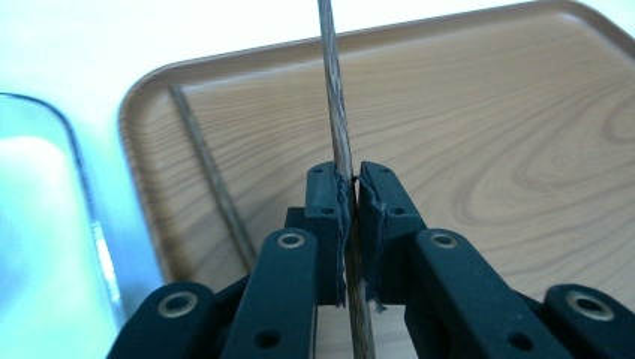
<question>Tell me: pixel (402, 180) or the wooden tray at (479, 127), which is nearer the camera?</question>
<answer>pixel (402, 180)</answer>
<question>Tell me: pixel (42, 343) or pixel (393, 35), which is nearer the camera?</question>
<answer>pixel (42, 343)</answer>
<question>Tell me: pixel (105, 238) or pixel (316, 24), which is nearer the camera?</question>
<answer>pixel (105, 238)</answer>
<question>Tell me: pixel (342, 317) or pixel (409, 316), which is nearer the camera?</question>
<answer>pixel (409, 316)</answer>
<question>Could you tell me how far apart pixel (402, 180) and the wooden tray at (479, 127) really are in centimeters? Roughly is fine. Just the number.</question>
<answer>7</answer>
